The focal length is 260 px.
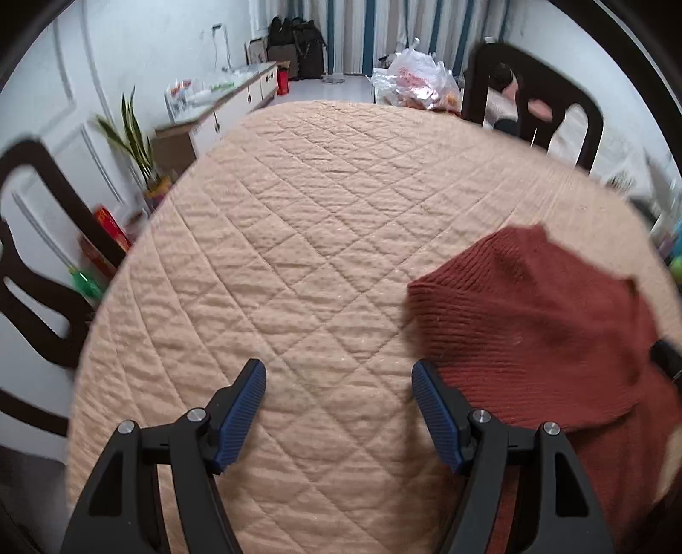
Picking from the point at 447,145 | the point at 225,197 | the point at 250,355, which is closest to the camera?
the point at 250,355

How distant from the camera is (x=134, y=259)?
0.521ft

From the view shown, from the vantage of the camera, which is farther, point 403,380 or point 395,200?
point 395,200

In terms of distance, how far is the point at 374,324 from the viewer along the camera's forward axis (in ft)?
0.46

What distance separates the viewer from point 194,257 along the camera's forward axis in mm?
159

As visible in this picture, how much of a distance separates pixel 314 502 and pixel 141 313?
0.491 ft

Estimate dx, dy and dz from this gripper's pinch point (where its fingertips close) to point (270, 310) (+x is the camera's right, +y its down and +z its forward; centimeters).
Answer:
(-3.7, -2.5, 1.1)

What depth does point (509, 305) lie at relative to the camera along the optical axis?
12.7 cm

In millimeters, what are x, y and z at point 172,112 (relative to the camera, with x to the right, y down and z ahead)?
(-893, -986, 960)

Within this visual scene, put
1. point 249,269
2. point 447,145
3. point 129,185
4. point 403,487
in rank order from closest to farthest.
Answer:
point 403,487
point 249,269
point 447,145
point 129,185

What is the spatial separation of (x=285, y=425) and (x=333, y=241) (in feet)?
0.37

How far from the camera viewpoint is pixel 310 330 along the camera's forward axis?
13.6 cm

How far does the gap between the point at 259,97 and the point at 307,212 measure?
2343mm

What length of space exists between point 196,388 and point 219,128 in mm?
1739

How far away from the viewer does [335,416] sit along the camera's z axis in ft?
0.37

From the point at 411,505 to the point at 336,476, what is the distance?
1.59 inches

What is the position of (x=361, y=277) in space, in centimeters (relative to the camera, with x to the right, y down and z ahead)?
(1.5, -0.9, 15.4)

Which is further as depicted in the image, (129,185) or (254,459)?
(129,185)

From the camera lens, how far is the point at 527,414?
0.10 meters

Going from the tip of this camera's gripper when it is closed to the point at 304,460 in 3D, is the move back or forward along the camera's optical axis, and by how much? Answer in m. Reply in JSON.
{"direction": "back", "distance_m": 0.028}

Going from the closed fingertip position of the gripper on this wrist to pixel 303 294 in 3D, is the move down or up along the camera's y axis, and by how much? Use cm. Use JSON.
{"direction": "up", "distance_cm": 3.4}

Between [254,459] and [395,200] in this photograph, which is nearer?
[254,459]

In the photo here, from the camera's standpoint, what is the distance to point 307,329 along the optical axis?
0.14 meters

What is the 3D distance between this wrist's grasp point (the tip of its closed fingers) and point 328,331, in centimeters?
1.6

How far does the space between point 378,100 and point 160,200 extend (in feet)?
4.04

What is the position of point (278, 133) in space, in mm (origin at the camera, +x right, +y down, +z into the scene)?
(-66, -181, 253)

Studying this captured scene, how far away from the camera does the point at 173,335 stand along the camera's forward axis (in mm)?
131
